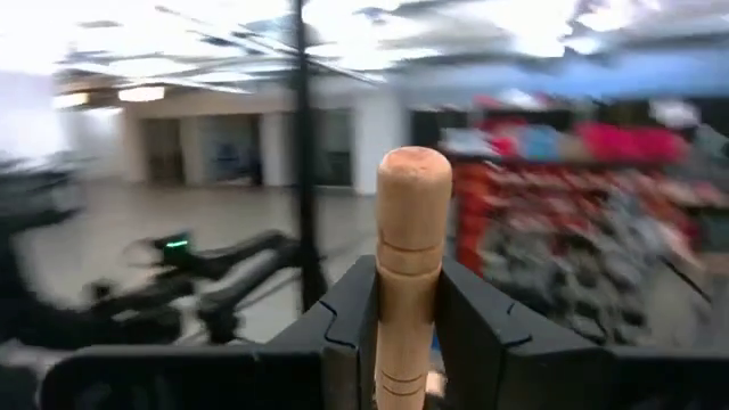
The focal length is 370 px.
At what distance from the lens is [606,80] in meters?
4.368

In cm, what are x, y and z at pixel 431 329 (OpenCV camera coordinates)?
(1.7, 3.3, 9.7)

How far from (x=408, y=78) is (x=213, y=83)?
3033 millimetres

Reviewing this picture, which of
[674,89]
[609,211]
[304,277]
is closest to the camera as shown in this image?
[304,277]

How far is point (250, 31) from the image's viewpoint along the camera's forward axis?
4.358 meters

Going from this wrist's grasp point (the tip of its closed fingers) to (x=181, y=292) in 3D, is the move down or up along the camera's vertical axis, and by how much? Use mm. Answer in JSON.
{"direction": "down", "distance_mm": 148}

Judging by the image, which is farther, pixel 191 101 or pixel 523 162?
pixel 191 101

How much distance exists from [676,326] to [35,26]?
7.026 meters

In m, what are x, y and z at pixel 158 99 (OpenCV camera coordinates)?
(-3.196, -1.657, 5.599)

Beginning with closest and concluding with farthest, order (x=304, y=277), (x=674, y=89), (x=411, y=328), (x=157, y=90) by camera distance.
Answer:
(x=411, y=328) < (x=304, y=277) < (x=674, y=89) < (x=157, y=90)

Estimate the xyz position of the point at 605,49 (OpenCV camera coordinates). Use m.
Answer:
(2.860, -1.884, 4.328)

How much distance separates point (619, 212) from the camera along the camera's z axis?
190.4 centimetres

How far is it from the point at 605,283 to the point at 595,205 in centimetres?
43.3

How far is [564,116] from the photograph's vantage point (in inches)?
85.48

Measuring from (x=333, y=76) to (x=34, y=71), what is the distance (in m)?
3.802

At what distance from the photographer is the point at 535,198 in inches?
81.96

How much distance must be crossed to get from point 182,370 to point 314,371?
0.042 feet

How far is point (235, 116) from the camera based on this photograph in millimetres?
5995

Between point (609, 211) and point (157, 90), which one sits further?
point (157, 90)

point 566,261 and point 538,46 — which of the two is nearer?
point 566,261

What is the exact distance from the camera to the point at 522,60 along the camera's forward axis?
184.71 inches

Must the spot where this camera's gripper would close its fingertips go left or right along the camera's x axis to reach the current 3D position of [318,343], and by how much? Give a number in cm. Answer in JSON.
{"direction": "left", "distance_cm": 1.8}

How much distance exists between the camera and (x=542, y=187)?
2052 mm

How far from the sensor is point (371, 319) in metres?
0.078

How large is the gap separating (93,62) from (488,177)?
5372 millimetres

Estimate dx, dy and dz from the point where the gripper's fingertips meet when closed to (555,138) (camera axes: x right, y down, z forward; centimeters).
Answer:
(102.0, -39.3, 187.4)

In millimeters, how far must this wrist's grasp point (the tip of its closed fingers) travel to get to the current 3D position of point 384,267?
20
